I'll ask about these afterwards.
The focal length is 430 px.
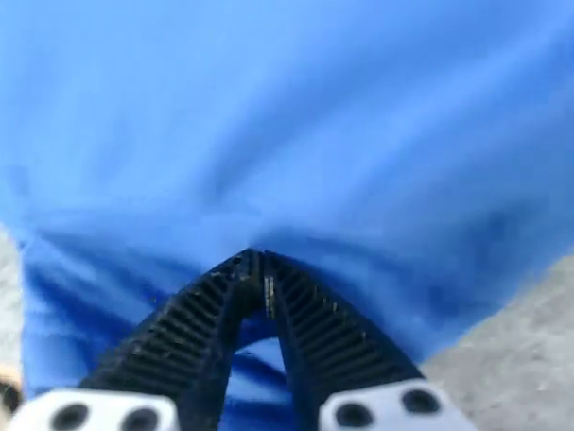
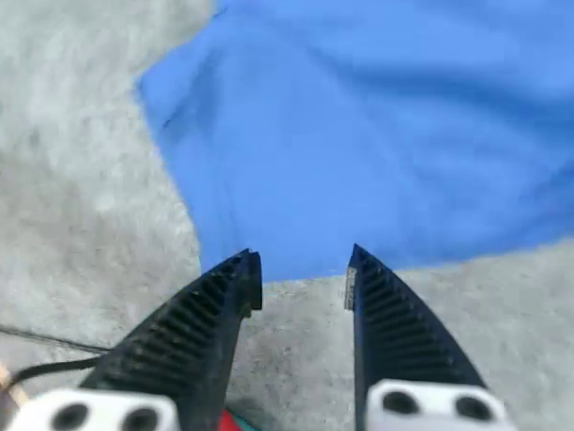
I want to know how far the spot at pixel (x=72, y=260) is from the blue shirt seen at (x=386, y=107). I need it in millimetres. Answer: About 170 millimetres.
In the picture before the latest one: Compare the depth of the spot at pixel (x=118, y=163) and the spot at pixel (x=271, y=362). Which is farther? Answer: The spot at pixel (x=271, y=362) is more distant.
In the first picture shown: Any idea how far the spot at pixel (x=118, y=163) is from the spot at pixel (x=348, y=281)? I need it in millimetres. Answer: Estimated: 69 millimetres.
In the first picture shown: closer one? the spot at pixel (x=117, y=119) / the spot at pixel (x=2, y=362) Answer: The spot at pixel (x=117, y=119) is closest.
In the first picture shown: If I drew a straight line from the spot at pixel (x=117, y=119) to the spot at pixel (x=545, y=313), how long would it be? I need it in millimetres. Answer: approx 123 millimetres
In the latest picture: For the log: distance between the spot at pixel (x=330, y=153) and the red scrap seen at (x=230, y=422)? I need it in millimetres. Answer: 161 millimetres
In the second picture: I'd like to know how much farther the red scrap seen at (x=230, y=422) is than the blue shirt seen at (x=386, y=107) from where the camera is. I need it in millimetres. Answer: By about 71 millimetres.
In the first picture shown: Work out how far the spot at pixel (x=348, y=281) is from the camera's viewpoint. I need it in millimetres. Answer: Approximately 120 millimetres.
